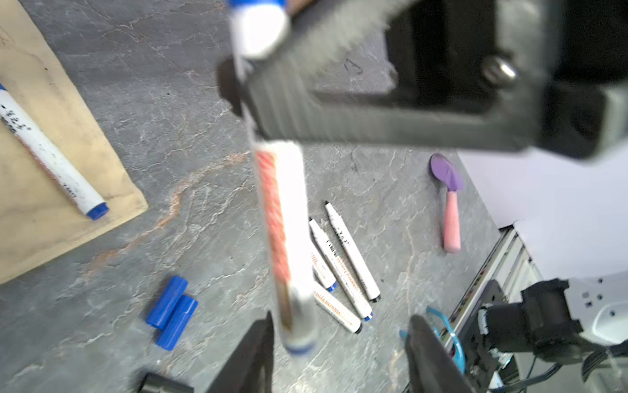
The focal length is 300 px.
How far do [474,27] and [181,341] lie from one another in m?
0.267

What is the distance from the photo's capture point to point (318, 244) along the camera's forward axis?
0.341 meters

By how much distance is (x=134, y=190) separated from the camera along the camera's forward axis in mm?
253

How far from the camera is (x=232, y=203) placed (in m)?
0.306

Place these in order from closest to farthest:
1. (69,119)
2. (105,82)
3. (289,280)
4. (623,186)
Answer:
(289,280) → (69,119) → (105,82) → (623,186)

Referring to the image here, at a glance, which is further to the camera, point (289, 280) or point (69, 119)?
point (69, 119)

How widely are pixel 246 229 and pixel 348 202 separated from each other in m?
0.149

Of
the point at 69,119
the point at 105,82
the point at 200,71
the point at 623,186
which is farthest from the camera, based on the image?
the point at 623,186

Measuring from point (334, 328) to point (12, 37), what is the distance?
362 mm

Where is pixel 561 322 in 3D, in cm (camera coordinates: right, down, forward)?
(30.6, 14.4, 36.4)

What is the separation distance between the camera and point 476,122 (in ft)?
0.247

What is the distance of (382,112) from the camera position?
0.073 m

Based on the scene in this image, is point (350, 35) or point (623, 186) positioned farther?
point (623, 186)

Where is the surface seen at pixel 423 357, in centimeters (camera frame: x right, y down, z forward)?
(2.9, 3.9, 8.1)

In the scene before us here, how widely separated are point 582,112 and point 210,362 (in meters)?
0.274

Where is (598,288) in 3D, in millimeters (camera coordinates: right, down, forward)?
(338, 101, 344)

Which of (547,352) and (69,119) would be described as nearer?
(69,119)

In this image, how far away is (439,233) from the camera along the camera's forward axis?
500 mm

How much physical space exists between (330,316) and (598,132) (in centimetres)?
29.7

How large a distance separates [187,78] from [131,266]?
185 millimetres

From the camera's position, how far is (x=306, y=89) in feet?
0.222

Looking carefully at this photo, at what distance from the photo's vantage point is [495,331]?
443 mm

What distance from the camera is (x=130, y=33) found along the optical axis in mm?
301
